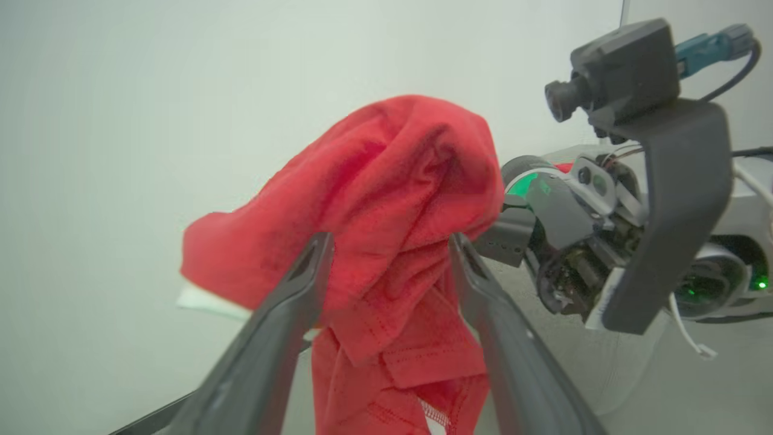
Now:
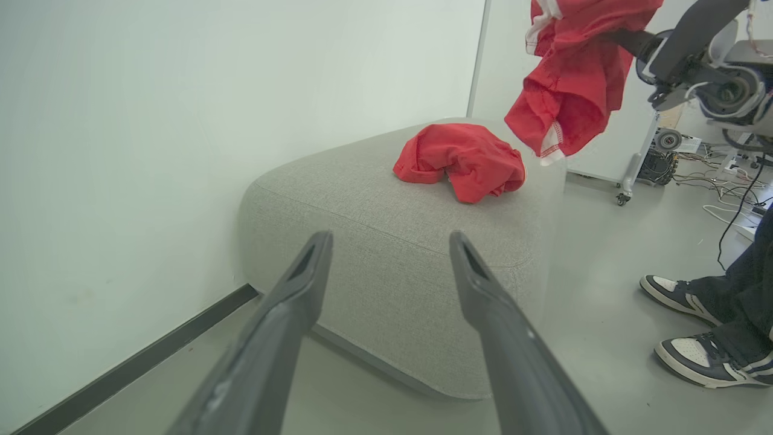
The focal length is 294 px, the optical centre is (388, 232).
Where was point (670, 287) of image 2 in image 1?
out of view
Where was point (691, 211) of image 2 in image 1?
out of view
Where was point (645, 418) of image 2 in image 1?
out of view
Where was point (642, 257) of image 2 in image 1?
out of view
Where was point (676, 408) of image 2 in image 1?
out of view
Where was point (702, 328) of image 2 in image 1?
out of view
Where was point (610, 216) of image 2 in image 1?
out of view
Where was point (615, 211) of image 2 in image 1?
out of view
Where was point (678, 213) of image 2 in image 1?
out of view
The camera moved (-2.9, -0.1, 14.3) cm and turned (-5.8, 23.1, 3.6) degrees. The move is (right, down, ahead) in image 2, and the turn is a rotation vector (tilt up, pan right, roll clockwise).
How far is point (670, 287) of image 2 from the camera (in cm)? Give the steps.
In image 1: out of view, so can't triangulate
Estimated depth ~ 79.7 cm
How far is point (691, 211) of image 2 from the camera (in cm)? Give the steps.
In image 1: out of view, so can't triangulate
Estimated depth ~ 140.7 cm
